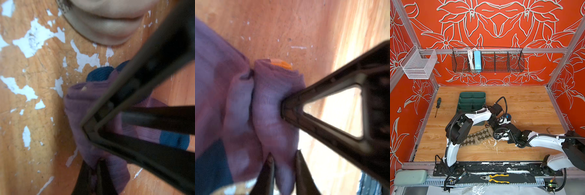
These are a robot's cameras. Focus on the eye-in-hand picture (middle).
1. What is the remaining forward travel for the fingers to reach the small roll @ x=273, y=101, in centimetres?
approx. 2.1 cm
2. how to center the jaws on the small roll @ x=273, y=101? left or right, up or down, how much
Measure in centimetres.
left 0.8 cm, up 4.0 cm
